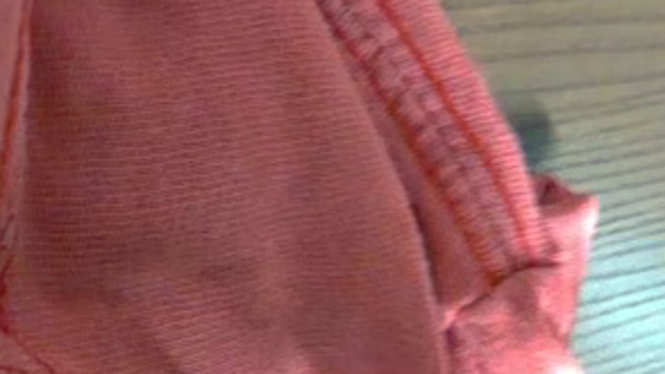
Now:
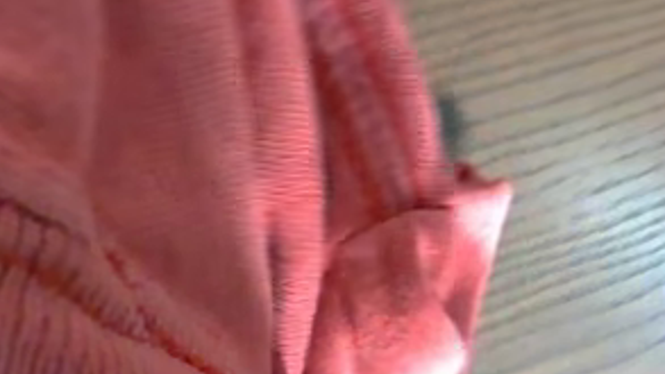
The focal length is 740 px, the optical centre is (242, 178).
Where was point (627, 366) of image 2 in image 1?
out of view
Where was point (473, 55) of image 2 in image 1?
out of view
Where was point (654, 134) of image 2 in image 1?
out of view
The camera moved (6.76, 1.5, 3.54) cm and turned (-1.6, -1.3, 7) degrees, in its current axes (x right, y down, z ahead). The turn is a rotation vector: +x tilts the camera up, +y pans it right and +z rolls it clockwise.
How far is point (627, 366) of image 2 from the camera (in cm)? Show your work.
Match in image 1: out of view, so can't triangulate
Depth by eye ≈ 20.6 cm
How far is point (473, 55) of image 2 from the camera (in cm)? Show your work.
Match in image 1: out of view, so can't triangulate
Depth by eye ≈ 14.6 cm
